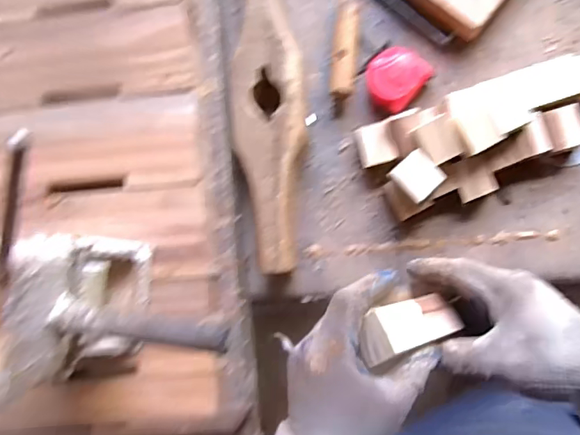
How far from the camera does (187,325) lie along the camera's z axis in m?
0.393

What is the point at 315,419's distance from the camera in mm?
358

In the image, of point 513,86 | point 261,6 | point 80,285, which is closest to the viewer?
point 80,285

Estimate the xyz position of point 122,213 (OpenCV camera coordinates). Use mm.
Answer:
(-175, -3, 551)

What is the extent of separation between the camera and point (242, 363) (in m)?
0.572

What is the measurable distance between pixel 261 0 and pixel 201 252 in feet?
0.977

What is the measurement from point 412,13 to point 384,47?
0.050 metres

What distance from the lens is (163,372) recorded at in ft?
1.782

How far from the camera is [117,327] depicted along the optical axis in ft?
1.318

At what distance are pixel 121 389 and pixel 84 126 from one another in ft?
0.925

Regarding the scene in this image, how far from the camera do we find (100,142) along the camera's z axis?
56.8 centimetres

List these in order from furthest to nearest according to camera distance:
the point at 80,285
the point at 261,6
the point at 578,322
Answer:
the point at 261,6 → the point at 80,285 → the point at 578,322

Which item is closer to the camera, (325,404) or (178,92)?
(325,404)

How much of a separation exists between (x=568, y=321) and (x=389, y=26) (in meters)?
0.410

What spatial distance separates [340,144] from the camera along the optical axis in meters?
0.613

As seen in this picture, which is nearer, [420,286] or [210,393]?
[420,286]

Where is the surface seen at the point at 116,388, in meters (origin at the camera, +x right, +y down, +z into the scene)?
(-0.178, 0.178, 0.540)

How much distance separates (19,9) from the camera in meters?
0.590

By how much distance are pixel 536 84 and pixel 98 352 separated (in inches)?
20.99

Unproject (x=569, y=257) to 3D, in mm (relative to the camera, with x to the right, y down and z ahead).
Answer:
(322, 46, 558)

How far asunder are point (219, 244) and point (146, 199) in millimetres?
90

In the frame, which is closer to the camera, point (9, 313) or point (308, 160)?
point (9, 313)

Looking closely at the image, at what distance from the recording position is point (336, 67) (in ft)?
1.949
